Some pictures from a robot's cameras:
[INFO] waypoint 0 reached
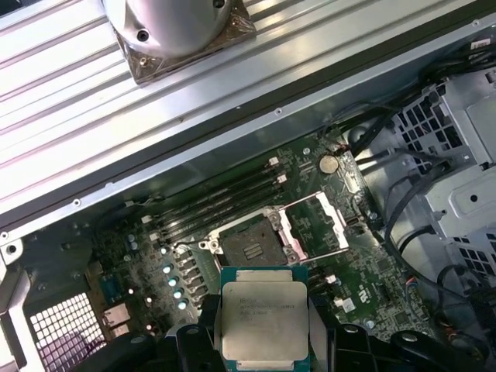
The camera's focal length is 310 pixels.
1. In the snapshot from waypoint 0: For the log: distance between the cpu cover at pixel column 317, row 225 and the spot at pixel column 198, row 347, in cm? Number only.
25.1
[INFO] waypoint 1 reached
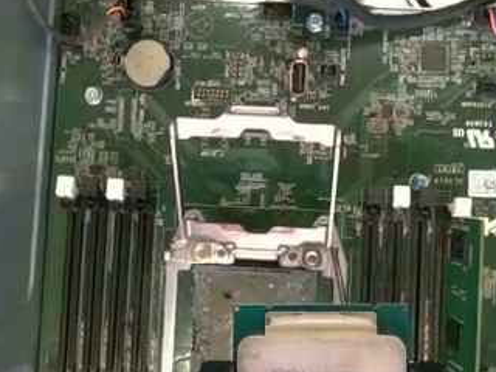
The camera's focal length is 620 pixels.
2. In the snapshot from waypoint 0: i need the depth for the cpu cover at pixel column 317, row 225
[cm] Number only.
33.3
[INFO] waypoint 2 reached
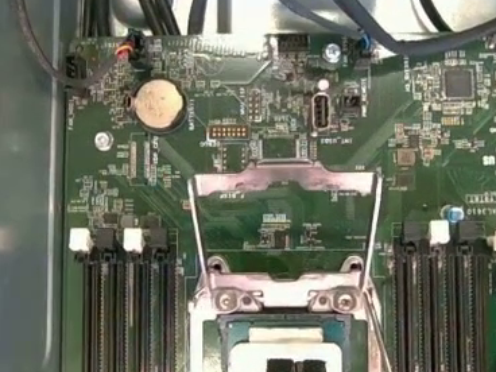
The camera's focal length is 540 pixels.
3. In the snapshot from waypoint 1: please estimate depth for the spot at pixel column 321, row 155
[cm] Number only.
26.0
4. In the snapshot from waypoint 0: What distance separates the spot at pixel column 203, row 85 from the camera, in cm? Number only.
37.3
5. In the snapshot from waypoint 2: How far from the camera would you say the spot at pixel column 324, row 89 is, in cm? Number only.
20.8
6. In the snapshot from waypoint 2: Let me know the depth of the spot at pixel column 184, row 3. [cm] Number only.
24.0
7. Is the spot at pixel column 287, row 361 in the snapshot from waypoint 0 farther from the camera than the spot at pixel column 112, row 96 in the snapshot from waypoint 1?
No.
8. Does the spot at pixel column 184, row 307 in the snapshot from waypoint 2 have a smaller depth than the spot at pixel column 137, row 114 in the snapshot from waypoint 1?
Yes.
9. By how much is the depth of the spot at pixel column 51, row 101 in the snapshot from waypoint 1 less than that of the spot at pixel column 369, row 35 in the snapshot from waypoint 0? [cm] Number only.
9.5
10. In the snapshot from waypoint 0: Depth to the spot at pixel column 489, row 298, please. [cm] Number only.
25.8
